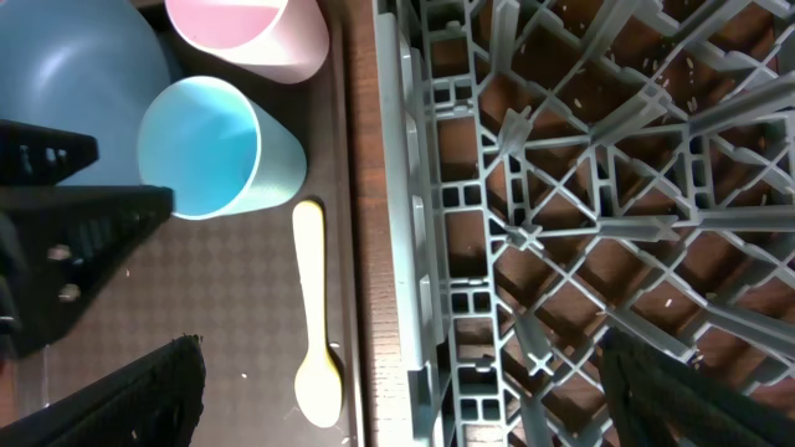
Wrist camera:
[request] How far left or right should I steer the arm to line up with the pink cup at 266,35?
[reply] Probably 6.7 centimetres left.
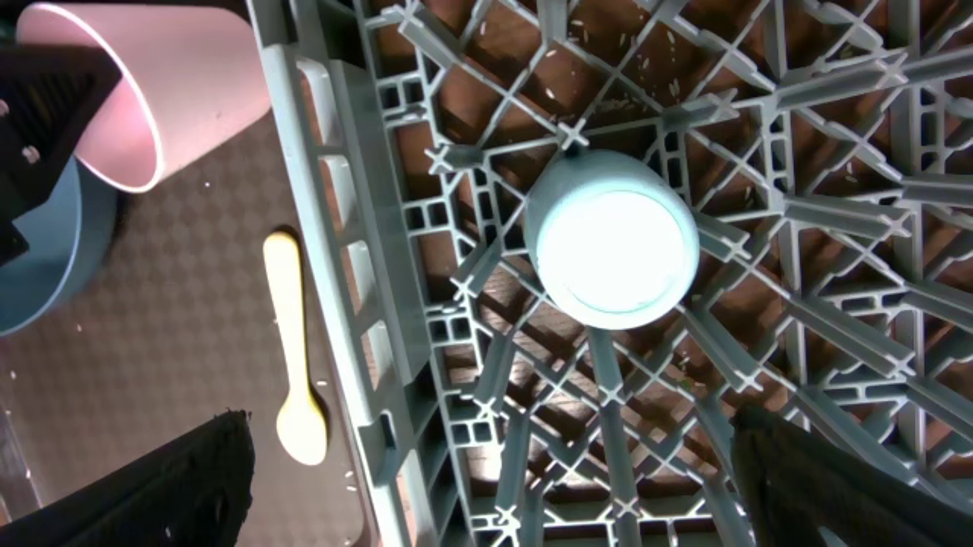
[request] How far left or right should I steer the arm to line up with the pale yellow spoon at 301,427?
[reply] Probably 12.1 centimetres left.
